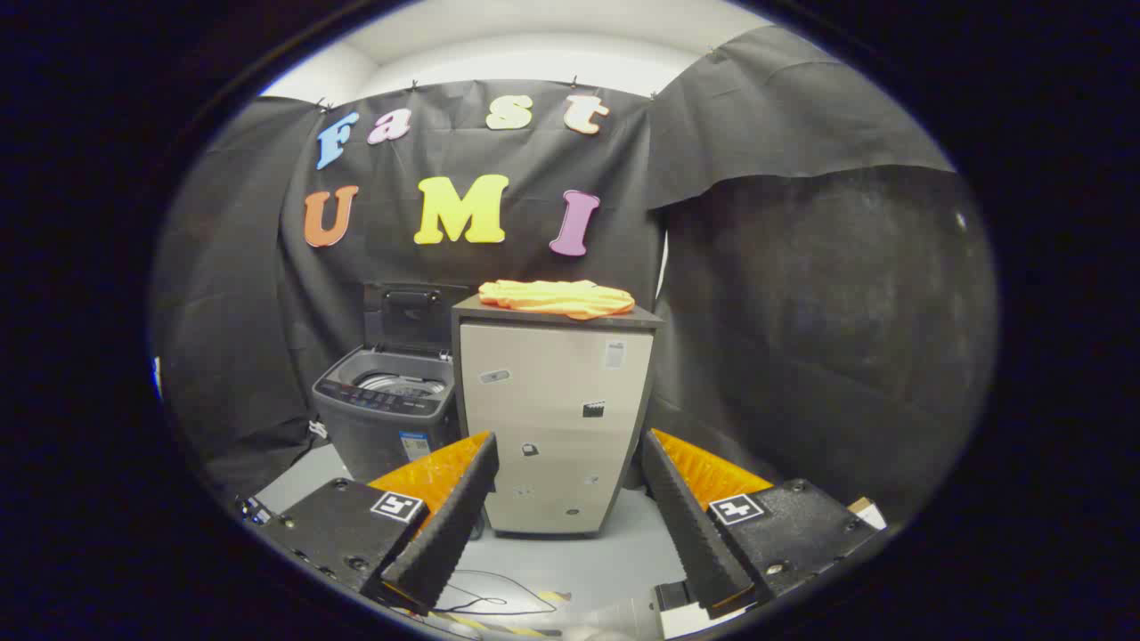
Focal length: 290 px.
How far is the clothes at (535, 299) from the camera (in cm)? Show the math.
Actual size: about 29.5 cm
Edge pixels: (479, 299), (635, 300)
Size in pixels = sqrt((635 - 479)^2 + (300 - 299)^2) = 156 px
Distance from the camera = focal length * actual size / size in pixels = 290 * 29.5 / 156 = 54.8 cm
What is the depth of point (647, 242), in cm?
104.4
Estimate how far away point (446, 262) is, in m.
0.992
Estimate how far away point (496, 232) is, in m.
0.998
